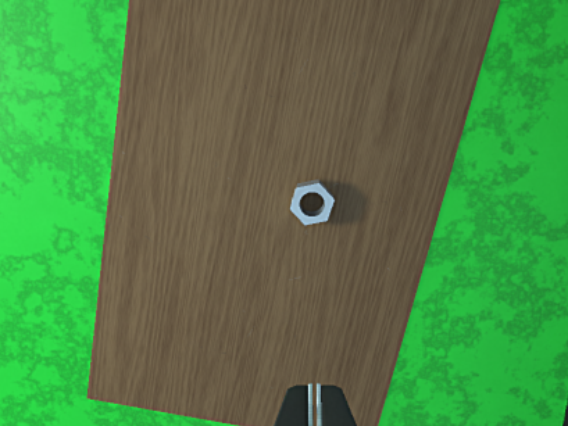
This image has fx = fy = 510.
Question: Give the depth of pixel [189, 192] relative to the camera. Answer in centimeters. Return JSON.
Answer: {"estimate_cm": 43.3}

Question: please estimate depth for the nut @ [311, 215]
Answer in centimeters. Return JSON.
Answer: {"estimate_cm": 42.0}

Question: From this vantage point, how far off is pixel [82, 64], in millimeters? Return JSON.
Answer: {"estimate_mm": 411}

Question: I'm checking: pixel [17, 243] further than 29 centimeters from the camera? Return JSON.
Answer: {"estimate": true}

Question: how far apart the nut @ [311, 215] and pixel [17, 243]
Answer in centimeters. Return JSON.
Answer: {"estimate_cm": 25.7}

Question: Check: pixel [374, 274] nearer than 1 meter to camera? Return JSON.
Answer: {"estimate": true}

